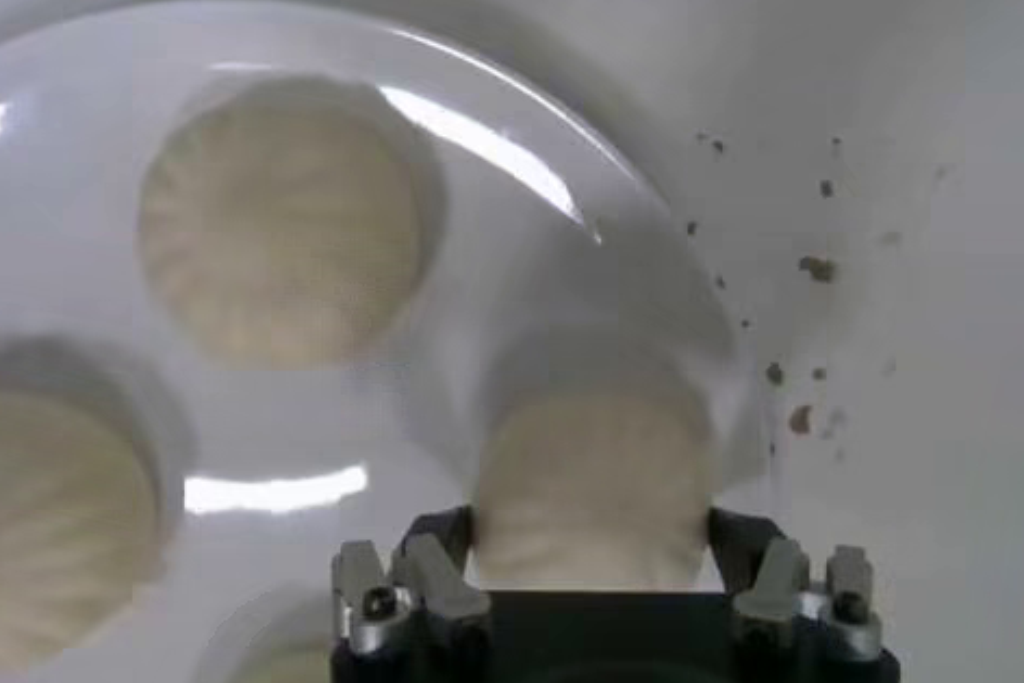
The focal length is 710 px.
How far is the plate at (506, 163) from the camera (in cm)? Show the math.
Physical size ≈ 20.3 cm
Edges: (313, 7), (313, 638)
Apparent size = 638 - 7 = 631 px
Distance = focal length × physical size / apparent size = 710 × 20.3 / 631 = 22.8 cm
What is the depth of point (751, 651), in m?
0.148
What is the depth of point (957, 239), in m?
0.270
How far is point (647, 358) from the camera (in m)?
0.248
